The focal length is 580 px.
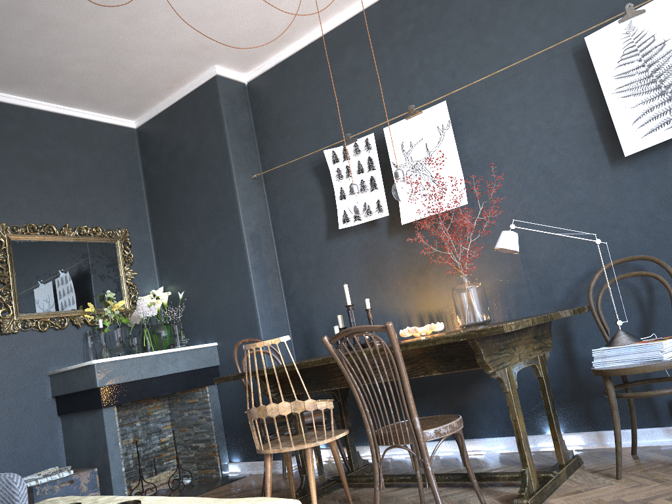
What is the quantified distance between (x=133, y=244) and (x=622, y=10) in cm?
379

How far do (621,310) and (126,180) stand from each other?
12.6 ft

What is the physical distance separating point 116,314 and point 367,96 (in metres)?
2.47

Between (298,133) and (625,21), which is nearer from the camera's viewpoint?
(625,21)

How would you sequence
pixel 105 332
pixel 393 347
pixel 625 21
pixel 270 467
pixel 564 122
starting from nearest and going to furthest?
pixel 393 347 < pixel 270 467 < pixel 625 21 < pixel 564 122 < pixel 105 332

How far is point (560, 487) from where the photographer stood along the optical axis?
2.47m

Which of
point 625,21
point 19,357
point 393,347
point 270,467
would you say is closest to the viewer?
point 393,347

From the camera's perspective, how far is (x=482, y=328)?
2094 millimetres

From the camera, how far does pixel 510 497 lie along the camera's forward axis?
2.46 metres

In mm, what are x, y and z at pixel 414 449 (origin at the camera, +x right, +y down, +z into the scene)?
(328, 785, 2431)

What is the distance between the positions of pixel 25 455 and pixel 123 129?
8.79 ft

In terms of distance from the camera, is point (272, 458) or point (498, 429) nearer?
point (272, 458)

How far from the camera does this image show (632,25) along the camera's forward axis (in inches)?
112

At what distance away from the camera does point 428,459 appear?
2079 millimetres

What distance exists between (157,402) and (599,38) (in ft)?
12.7

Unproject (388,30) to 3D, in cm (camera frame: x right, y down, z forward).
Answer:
(35, -151, 382)

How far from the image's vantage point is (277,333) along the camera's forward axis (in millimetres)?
4259

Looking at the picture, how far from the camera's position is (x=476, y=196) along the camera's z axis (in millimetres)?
3127

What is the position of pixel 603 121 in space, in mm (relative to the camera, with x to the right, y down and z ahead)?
(1382, -721, 3007)

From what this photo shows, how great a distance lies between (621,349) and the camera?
2.52 meters

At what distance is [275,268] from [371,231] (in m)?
0.90

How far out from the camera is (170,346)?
4.42 metres

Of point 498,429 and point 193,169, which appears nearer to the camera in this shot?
point 498,429
